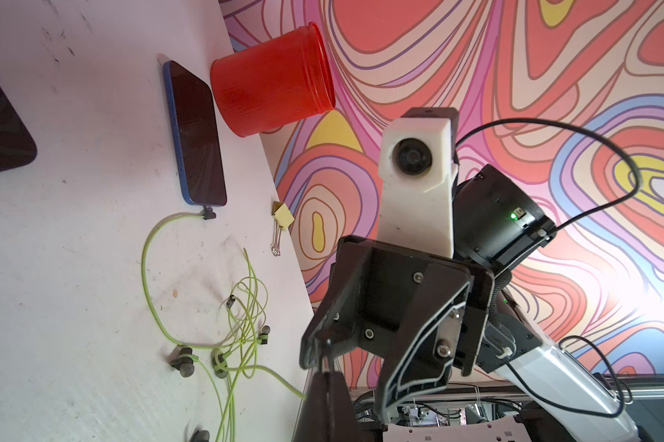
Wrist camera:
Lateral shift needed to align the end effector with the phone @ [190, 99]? Left 6.0 inches
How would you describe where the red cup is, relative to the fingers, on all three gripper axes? Left 2.7 inches, up 3.7 inches and forward 13.7 inches
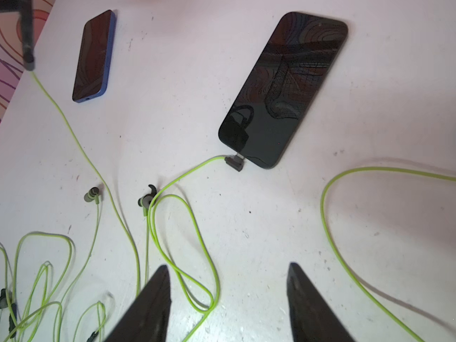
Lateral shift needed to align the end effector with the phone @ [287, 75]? Right 2.2 inches
